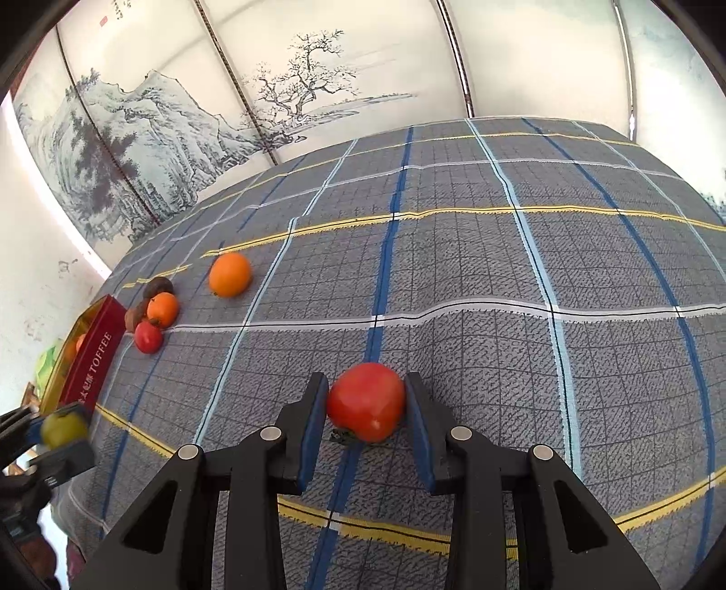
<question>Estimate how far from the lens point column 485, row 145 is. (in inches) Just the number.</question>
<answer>11</answer>
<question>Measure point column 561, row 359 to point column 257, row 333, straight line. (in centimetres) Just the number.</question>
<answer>19</answer>
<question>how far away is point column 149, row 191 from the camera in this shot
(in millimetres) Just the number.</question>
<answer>640</answer>
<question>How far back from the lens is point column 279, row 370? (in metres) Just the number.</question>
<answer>0.16</answer>
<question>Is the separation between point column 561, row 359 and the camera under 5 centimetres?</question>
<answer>no</answer>
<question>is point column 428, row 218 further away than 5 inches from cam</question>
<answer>yes</answer>
